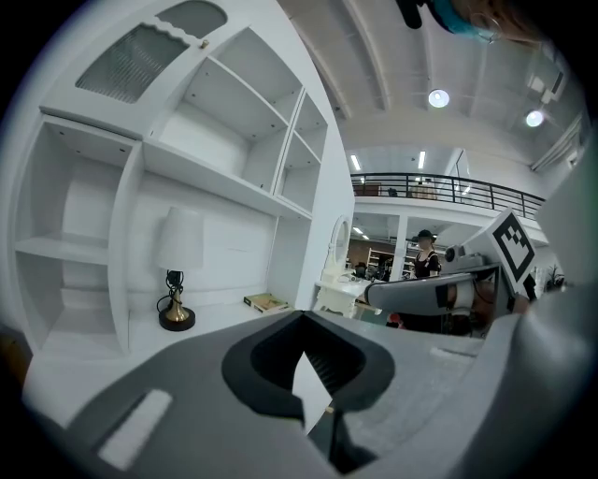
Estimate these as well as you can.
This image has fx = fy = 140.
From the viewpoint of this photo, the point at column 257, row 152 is 56.2 cm away.
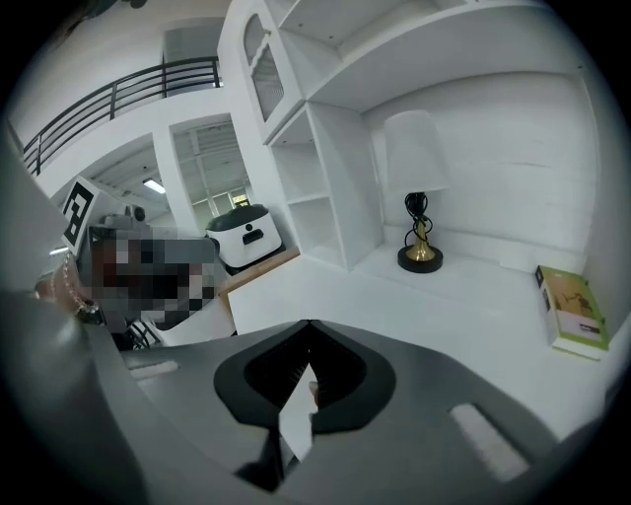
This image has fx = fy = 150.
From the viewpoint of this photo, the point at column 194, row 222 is 136.8 cm away.
